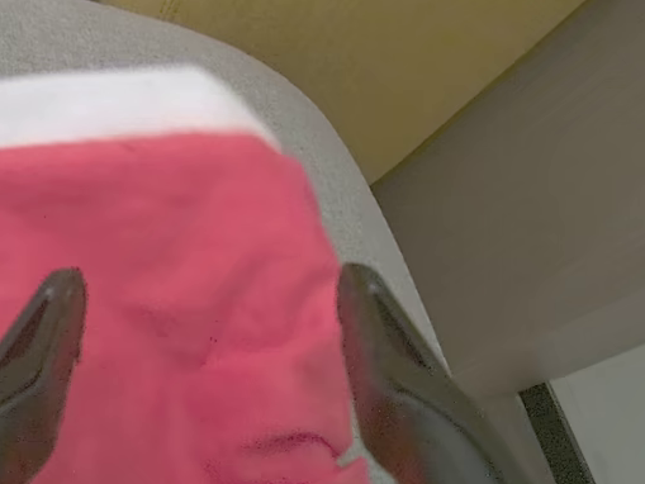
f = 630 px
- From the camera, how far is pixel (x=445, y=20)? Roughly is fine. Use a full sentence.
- From the lens, pixel (x=445, y=20) is about 16 in away.
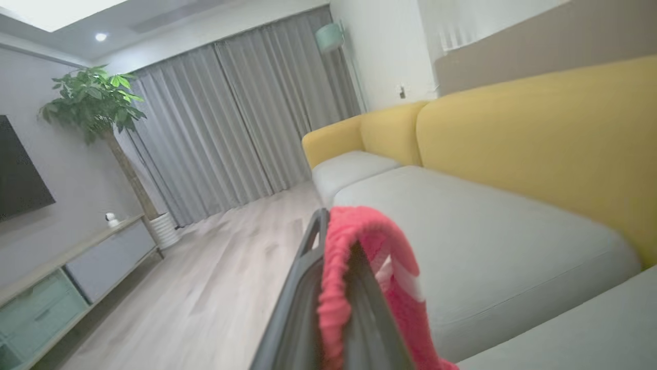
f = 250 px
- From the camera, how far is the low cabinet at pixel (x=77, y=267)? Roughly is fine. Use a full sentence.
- From the lens, the low cabinet at pixel (x=77, y=267) is about 62 in away.
